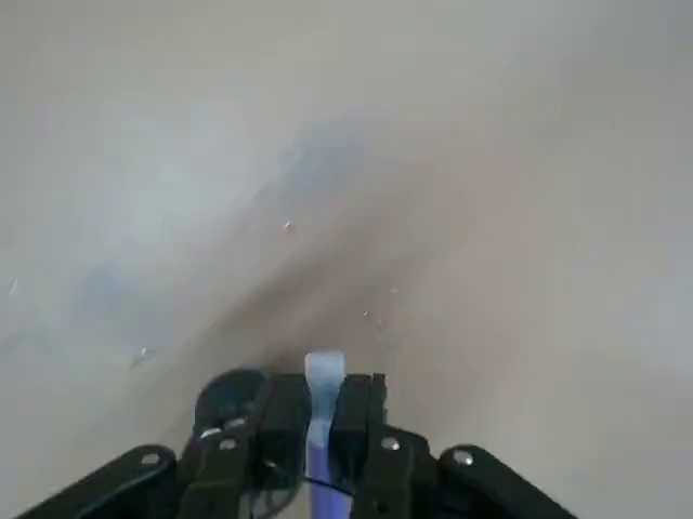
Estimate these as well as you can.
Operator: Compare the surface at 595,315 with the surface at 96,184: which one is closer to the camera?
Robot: the surface at 96,184
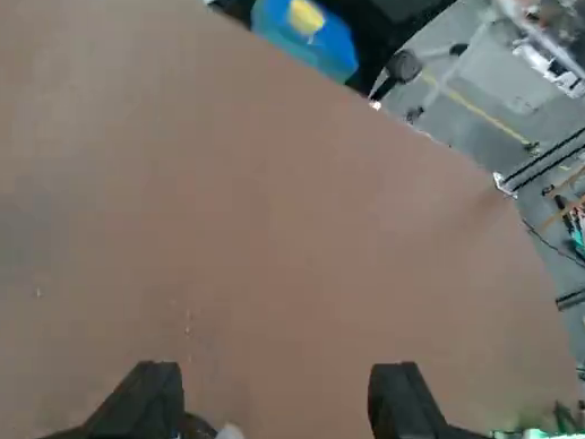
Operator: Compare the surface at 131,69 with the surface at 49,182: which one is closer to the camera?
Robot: the surface at 49,182
